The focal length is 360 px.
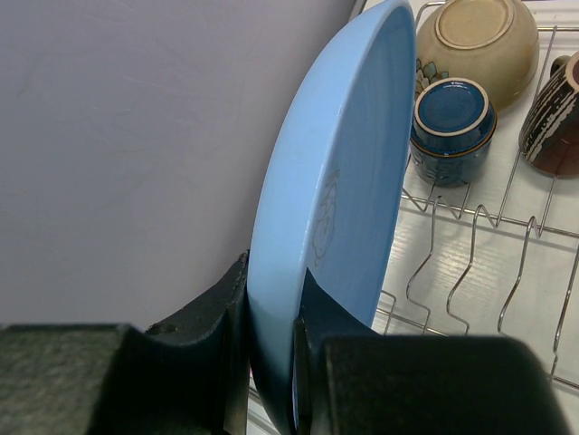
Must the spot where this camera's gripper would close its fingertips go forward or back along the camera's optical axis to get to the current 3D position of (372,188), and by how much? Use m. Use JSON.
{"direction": "forward", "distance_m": 0.080}

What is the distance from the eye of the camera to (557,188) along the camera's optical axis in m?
0.31

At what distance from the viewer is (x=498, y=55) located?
0.901ft

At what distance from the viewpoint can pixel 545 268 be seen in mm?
296

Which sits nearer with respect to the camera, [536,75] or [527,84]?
[527,84]

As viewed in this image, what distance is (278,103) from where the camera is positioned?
0.42 meters

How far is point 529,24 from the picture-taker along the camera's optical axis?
11.35 inches

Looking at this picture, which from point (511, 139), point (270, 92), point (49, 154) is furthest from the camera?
point (270, 92)

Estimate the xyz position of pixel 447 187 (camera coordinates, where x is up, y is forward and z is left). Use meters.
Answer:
(0.031, 0.336, -0.152)

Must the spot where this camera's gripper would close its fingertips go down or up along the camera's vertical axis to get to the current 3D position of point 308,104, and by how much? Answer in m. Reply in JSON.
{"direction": "up", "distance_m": 0.049}

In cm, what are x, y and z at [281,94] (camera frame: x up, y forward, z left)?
(14.8, 41.9, 0.8)

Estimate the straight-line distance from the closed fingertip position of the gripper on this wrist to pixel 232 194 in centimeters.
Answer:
25.9

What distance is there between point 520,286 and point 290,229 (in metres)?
0.29

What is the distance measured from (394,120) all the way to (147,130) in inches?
7.53

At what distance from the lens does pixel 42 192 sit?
231 millimetres

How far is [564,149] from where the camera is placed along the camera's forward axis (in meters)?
0.26

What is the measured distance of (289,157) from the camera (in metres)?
0.09

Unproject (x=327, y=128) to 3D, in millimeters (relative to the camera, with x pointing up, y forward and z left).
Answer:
(24, 91, -10)

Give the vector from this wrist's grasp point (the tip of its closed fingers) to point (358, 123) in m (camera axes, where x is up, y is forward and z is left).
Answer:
(0.069, 0.040, -0.044)

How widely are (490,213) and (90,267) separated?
1.144ft

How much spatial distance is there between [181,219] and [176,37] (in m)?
0.16

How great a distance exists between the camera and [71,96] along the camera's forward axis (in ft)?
0.75

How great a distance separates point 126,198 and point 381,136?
8.01 inches

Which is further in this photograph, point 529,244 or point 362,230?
point 529,244

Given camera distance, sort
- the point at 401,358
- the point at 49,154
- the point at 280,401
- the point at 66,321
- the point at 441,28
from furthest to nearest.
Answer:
the point at 441,28
the point at 66,321
the point at 49,154
the point at 280,401
the point at 401,358

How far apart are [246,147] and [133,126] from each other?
0.14m
